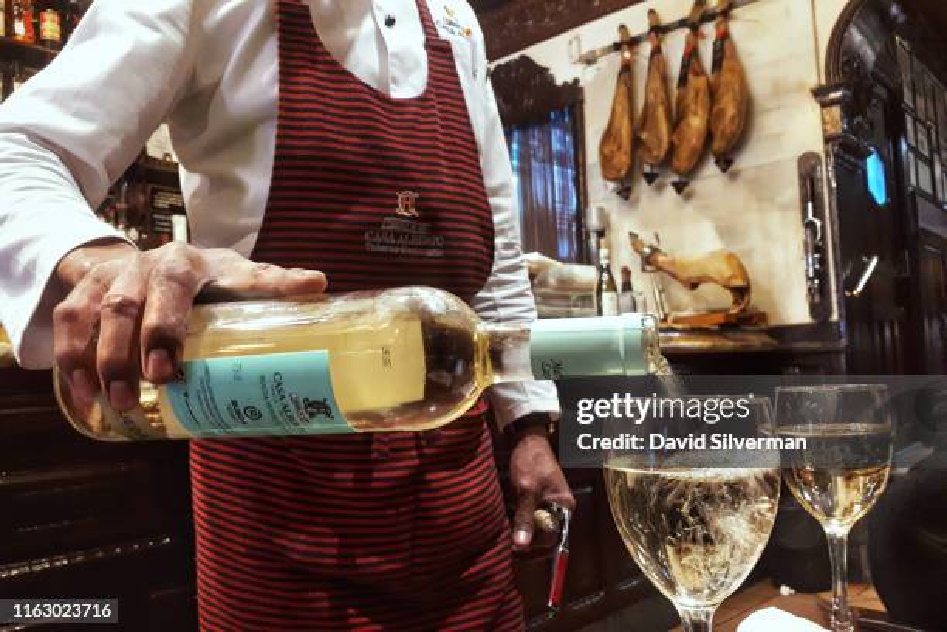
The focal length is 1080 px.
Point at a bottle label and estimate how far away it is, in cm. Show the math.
Pixel: (257, 395)
Edges: (167, 395), (335, 395)
Apparent size = 335 − 167 = 168 px
Real size ≈ 8.5 cm
Depth = focal length × real size / apparent size = 1080 × 8.5 / 168 = 54.6 cm
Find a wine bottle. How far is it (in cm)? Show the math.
Pixel: (355, 366)
Edges: (58, 398), (656, 333)
Apparent size = √((656 − 58)² + (398 − 333)²) = 602 px
Real size ≈ 32.8 cm
Depth = focal length × real size / apparent size = 1080 × 32.8 / 602 = 58.8 cm
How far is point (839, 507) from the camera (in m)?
0.698
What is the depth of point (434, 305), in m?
0.613
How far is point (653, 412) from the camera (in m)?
0.646
